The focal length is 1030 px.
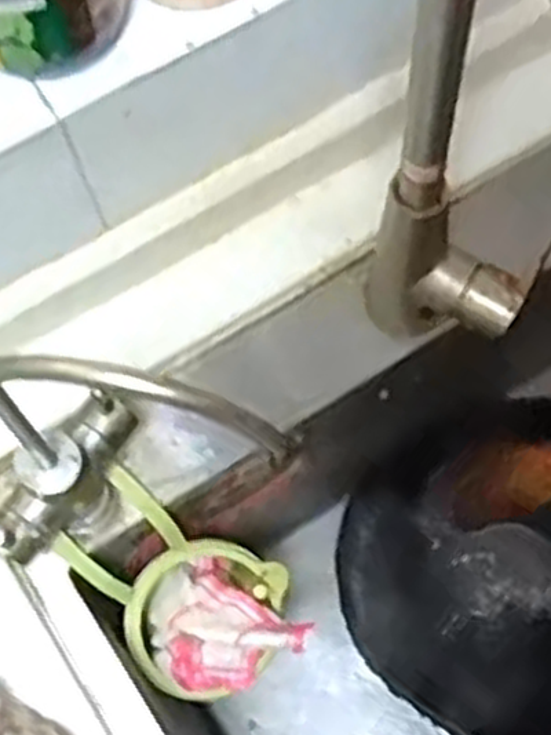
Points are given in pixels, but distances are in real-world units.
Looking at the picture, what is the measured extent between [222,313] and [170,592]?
18.8 cm

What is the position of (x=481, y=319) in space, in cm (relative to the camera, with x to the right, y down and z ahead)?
(12.3, -2.8, 61.2)

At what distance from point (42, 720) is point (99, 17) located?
373 millimetres

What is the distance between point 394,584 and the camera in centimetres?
73.0

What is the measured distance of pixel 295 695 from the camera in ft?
2.62

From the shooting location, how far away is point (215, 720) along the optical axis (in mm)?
788

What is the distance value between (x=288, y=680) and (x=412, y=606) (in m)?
0.14

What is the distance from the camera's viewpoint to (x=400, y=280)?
642 millimetres

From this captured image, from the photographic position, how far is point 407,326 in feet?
2.19

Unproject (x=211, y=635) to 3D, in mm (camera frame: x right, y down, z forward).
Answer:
(-40, 171, 650)

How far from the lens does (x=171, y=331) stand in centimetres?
67.8

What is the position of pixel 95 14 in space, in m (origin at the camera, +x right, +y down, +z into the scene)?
(-0.084, -0.166, 0.528)

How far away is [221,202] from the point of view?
2.178 ft

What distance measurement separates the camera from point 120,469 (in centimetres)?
64.4

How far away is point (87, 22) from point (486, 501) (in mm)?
458

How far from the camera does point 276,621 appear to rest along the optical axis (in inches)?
25.58

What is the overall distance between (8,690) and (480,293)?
0.36m

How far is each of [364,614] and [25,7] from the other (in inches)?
16.84
